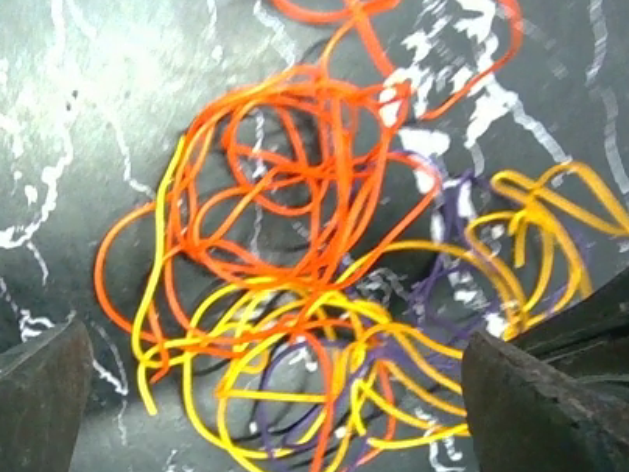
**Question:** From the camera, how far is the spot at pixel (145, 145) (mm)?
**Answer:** ~214 mm

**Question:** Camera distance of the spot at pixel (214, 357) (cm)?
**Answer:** ~22.5 cm

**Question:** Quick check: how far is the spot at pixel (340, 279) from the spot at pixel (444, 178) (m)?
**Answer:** ~0.057 m

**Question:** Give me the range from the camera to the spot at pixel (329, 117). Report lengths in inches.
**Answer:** ~9.2 in

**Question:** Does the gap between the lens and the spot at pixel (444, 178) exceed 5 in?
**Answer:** Yes

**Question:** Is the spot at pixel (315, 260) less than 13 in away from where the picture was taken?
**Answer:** Yes

